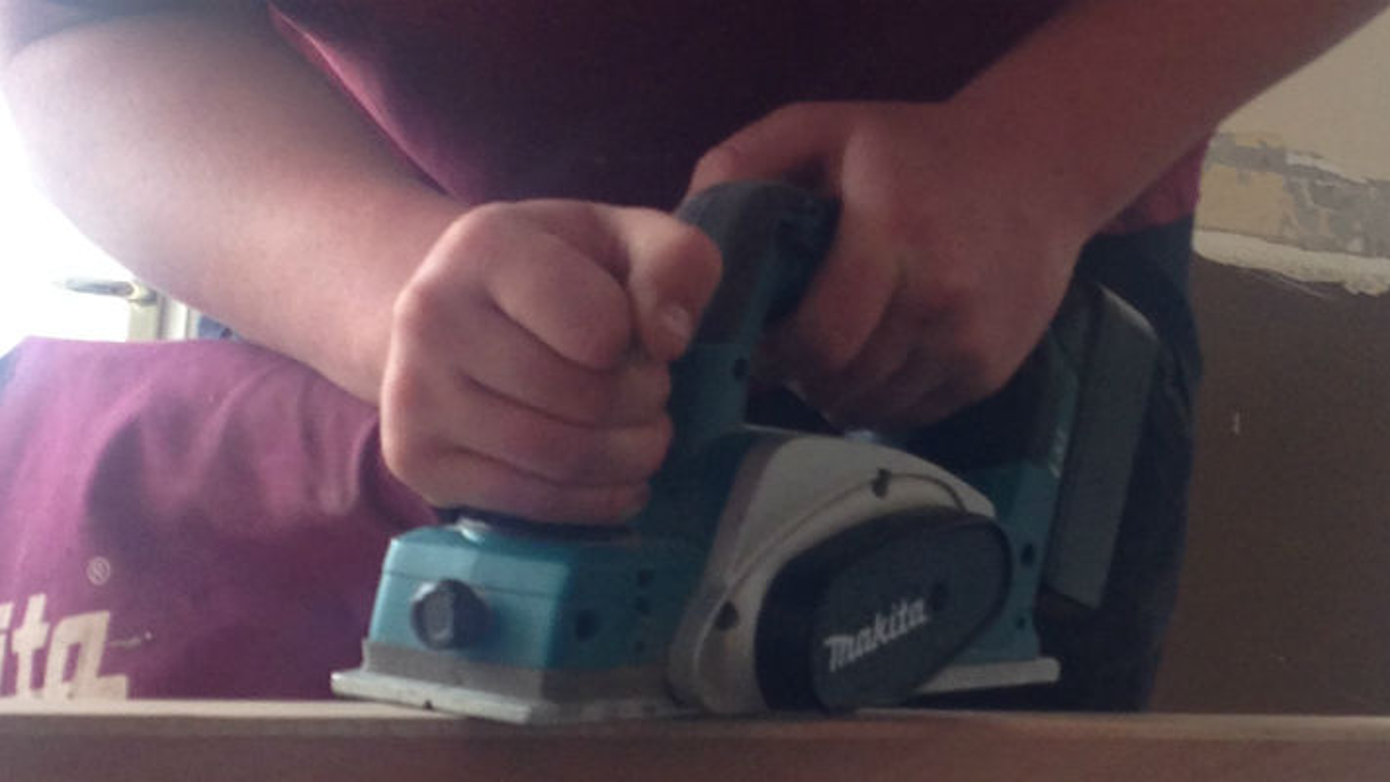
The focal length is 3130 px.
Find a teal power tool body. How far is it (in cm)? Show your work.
Position in the image: (782, 532)
Opposite edges: (333, 677), (1140, 421)
Apparent size = √((1140 − 333)² + (677 − 421)²) = 847 px
Physical size ≈ 32.5 cm
Distance from the camera = focal length × physical size ÷ apparent size = 3130 × 32.5 ÷ 847 = 120.1 cm
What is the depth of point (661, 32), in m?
1.438
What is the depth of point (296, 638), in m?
1.399
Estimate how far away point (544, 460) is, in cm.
113.3
